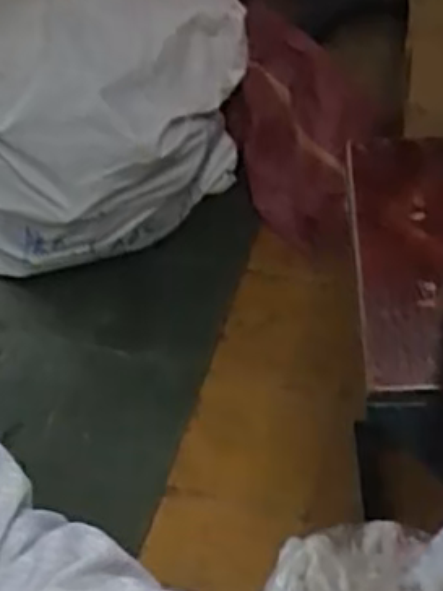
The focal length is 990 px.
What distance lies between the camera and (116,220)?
5.039 feet

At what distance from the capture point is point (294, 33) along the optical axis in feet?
6.20

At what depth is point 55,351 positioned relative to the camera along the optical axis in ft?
5.17

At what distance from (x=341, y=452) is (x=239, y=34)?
0.64 m

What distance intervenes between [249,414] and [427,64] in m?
0.57

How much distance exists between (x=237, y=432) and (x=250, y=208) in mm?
442

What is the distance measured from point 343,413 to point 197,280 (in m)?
0.34

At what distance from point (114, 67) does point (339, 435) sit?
2.016 ft

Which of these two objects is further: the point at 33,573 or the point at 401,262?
the point at 401,262

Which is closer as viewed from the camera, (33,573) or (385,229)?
(33,573)

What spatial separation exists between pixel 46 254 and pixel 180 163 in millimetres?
262

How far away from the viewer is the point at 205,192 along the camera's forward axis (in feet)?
5.42

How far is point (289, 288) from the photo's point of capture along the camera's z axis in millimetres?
1636

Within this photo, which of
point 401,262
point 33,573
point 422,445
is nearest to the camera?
point 33,573

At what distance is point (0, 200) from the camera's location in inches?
60.86

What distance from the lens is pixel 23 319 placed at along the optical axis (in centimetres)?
158.8

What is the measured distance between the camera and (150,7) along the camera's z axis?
1.48m

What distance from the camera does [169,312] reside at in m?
1.59

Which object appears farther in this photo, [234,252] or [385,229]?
[234,252]

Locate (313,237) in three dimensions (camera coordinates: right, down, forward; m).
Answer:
(0.156, -0.097, 1.672)

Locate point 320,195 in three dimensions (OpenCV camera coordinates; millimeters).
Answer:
(168, -168, 1681)

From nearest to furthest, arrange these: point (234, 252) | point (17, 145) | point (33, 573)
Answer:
1. point (33, 573)
2. point (17, 145)
3. point (234, 252)

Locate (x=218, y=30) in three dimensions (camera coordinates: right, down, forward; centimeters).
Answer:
(-0.5, -39.8, 150.1)
